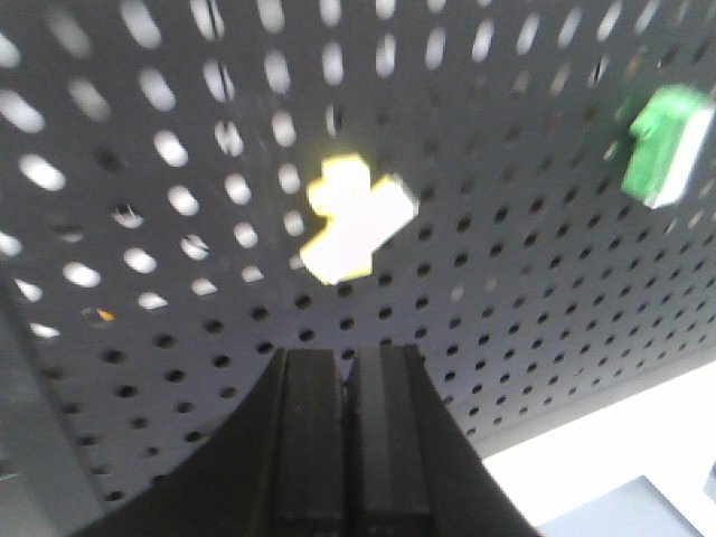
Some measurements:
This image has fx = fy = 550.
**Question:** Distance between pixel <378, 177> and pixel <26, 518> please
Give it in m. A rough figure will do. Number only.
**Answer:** 0.18

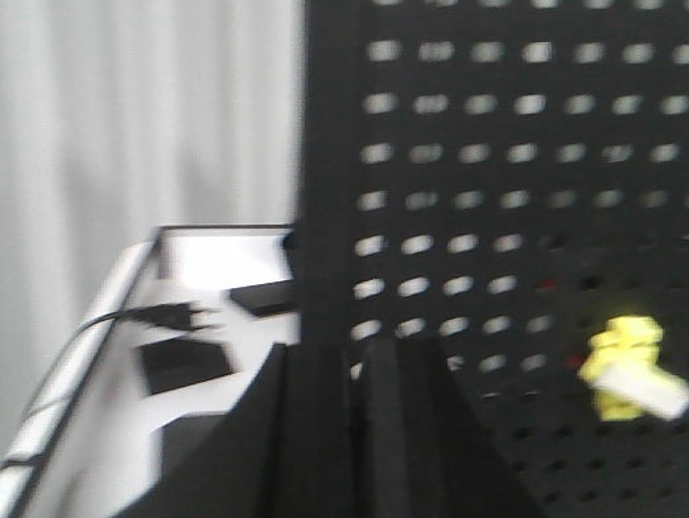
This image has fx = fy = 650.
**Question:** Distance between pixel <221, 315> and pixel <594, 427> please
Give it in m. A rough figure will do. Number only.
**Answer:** 0.37

